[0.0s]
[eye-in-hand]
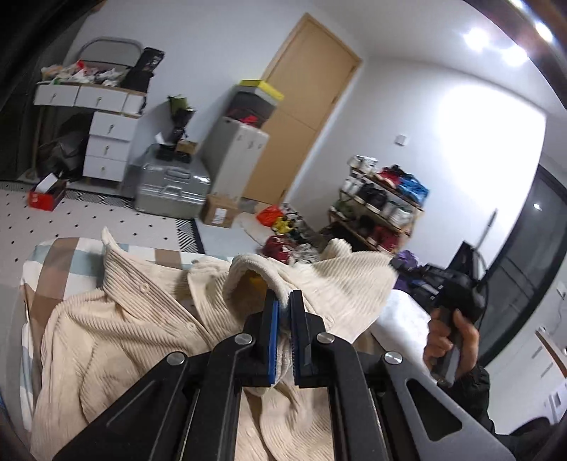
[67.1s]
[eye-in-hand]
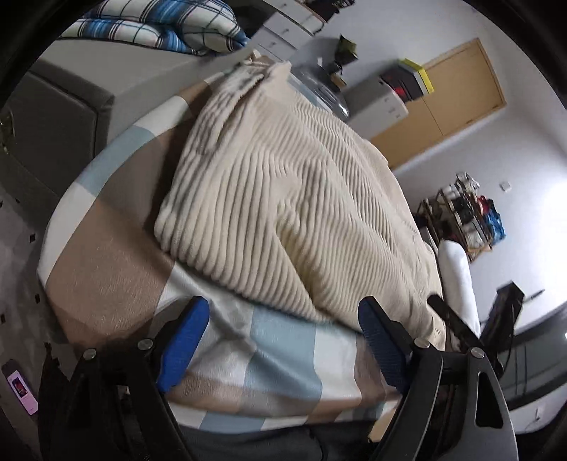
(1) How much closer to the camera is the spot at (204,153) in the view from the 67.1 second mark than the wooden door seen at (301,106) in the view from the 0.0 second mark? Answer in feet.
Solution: 5.3 feet.
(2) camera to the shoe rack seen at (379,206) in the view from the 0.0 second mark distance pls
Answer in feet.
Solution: Approximately 4.1 feet.
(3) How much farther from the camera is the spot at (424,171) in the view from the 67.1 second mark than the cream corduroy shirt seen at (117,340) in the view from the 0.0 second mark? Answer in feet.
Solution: 5.2 feet.
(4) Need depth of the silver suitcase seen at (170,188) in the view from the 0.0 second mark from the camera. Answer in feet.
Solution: Approximately 3.5 feet.
